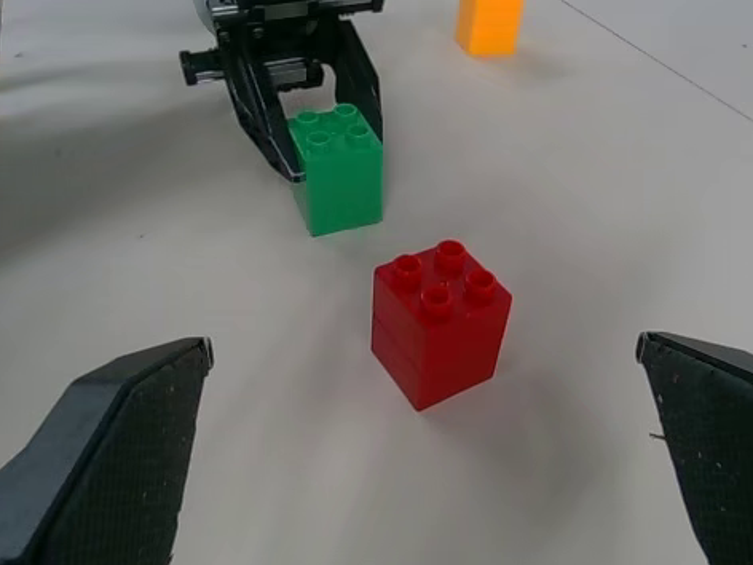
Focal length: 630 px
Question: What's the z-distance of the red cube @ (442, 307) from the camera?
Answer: ~17.8cm

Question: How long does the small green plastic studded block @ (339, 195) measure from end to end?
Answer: ~4.8cm

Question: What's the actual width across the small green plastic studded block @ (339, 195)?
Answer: ~3.0cm

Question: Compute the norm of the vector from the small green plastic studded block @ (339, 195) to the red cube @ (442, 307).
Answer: ~9.5cm

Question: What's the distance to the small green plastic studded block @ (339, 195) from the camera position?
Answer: ~25.3cm

